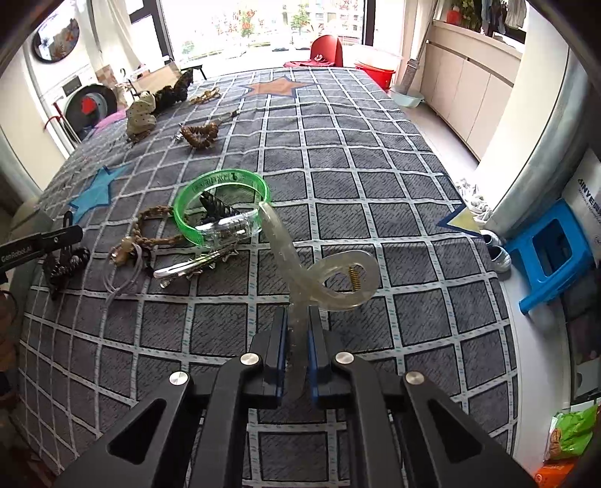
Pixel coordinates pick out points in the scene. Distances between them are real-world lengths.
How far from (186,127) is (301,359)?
0.28m

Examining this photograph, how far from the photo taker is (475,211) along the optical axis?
2.805 feet

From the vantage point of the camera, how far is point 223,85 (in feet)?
1.23

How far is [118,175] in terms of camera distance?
9.09 inches

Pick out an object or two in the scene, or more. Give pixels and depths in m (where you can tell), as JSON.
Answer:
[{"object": "blue stool", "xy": [551, 255]}, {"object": "silver clip", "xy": [191, 267], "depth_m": 0.146}, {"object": "green bangle", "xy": [222, 202]}, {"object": "clear looped hair clip", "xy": [338, 277]}]

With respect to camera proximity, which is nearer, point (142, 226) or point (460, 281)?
point (460, 281)

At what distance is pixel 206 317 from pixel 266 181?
0.12m

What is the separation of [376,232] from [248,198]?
0.11 meters

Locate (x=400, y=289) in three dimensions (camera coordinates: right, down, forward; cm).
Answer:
(6.9, 2.2, 13.9)

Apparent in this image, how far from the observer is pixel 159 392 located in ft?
0.18

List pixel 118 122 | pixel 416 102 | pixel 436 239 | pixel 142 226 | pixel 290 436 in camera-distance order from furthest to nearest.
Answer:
pixel 416 102 → pixel 118 122 → pixel 142 226 → pixel 436 239 → pixel 290 436

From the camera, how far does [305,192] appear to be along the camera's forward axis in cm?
18.4

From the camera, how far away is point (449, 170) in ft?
3.35

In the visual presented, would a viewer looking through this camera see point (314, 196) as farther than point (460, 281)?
Yes

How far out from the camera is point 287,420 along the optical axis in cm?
10.4

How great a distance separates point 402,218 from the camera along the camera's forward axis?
0.550 ft

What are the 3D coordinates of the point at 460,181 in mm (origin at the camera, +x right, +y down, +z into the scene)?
(900, -405, 966)

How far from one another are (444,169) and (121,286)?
0.33 metres
